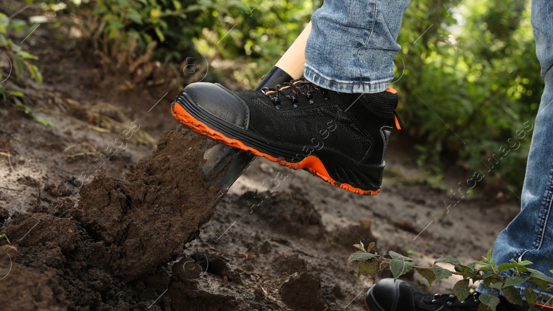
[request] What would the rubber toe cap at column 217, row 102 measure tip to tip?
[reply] around 0.09 m
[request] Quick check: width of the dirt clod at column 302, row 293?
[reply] around 0.06 m
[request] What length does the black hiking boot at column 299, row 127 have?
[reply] around 0.30 m
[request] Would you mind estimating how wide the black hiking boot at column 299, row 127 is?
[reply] around 0.12 m
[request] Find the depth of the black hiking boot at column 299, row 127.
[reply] around 1.04 m
